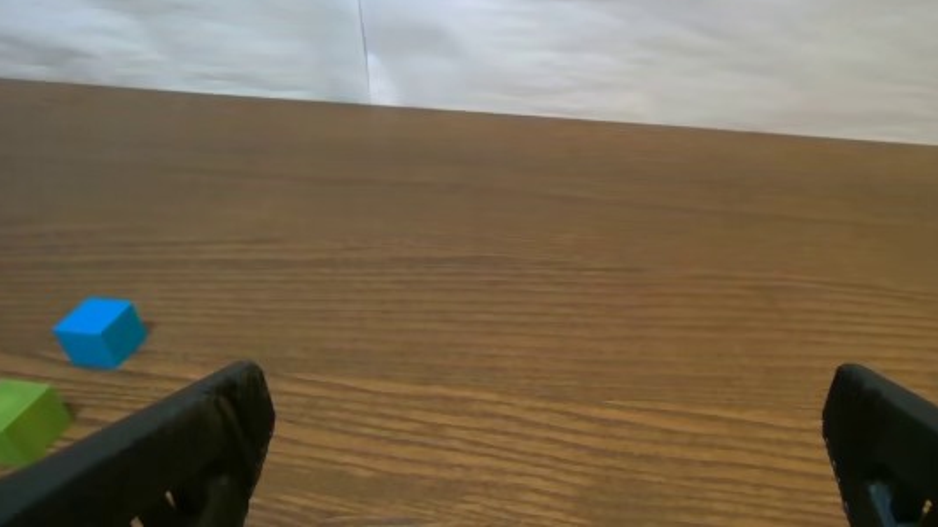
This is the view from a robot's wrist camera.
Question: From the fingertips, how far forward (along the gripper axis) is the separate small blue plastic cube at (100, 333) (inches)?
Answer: 6.3 in.

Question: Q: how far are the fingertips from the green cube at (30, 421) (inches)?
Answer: 11.4 in.

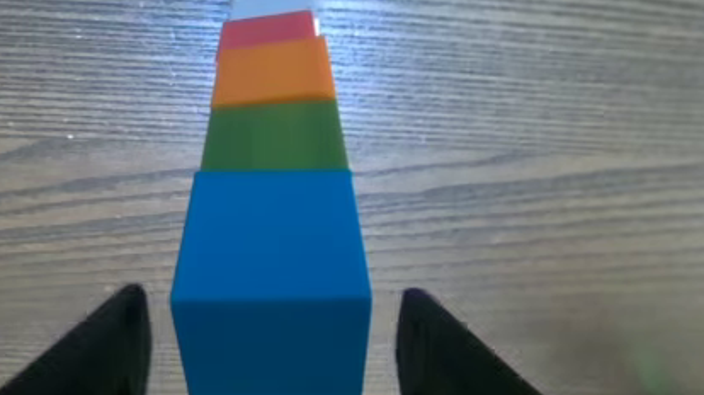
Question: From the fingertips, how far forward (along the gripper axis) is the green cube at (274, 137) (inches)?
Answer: 0.8 in.

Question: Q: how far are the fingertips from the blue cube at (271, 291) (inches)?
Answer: 1.0 in.

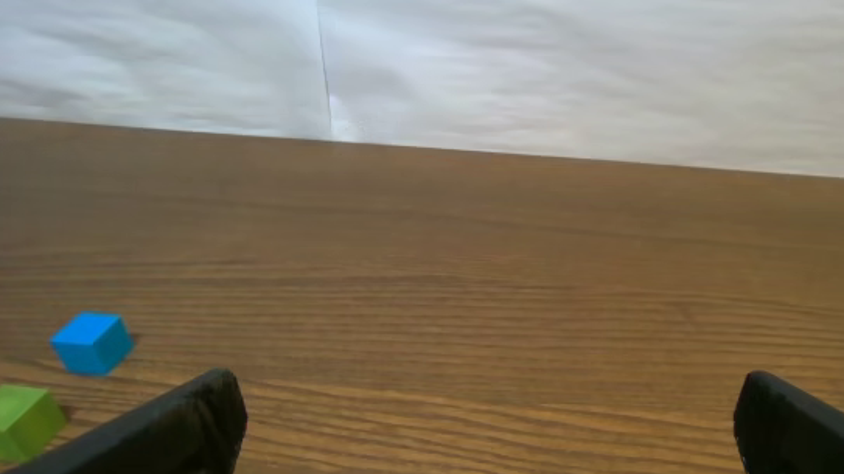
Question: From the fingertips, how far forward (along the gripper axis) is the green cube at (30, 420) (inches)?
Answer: 4.2 in.

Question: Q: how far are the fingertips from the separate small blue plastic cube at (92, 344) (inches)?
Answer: 12.3 in.

